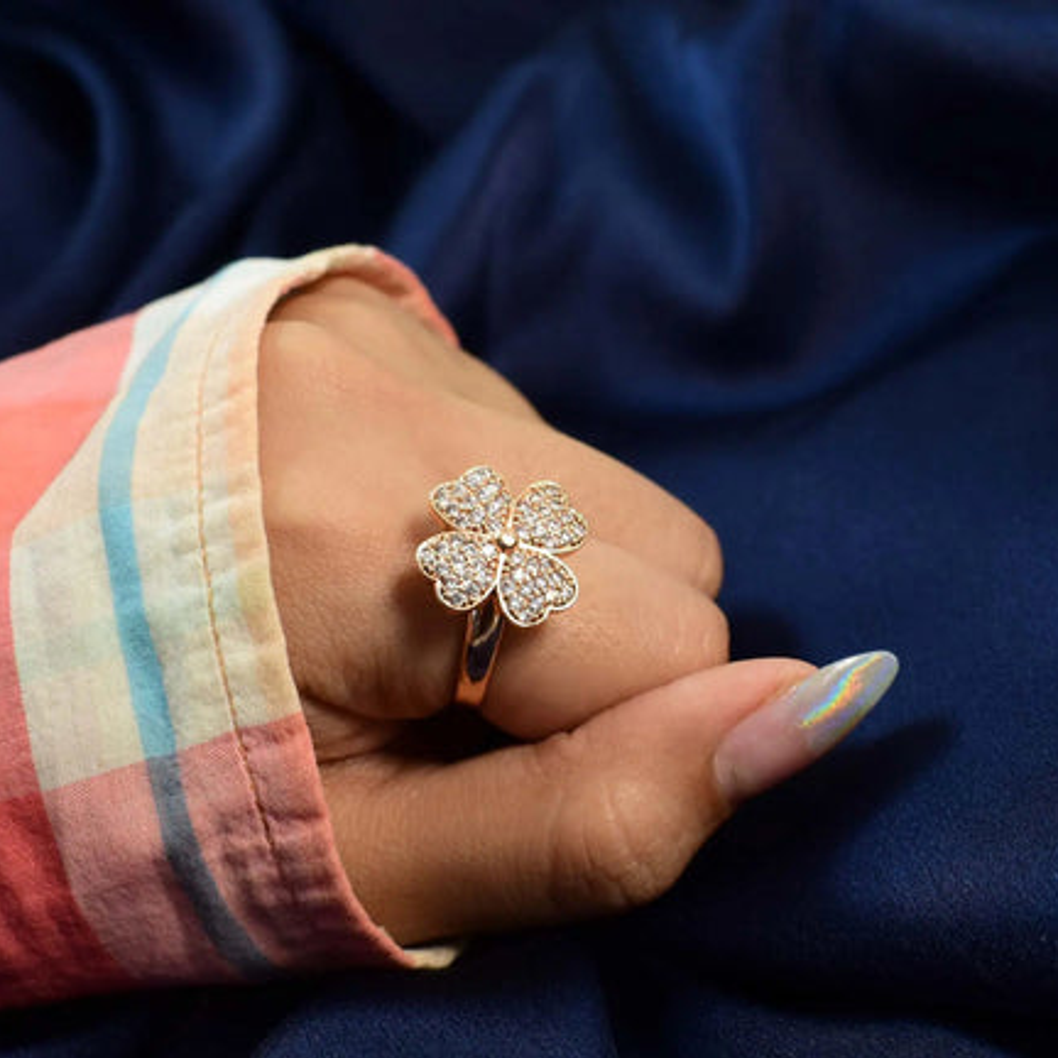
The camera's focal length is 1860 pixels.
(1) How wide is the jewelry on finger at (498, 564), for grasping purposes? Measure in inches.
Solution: 0.7 inches
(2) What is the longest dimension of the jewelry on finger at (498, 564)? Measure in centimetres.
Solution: 2.6 centimetres
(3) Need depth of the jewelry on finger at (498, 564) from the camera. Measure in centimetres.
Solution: 20.7 centimetres
